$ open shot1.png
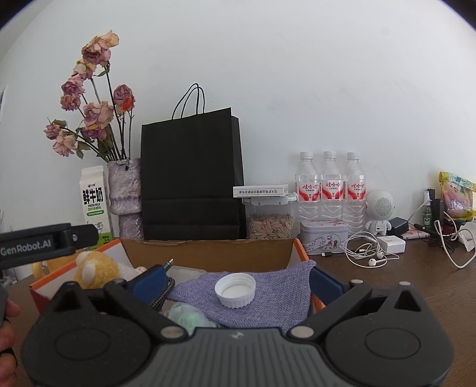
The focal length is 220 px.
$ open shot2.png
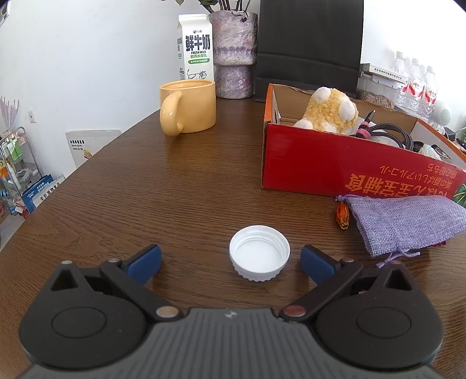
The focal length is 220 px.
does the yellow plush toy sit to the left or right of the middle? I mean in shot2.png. right
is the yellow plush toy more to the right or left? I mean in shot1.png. left
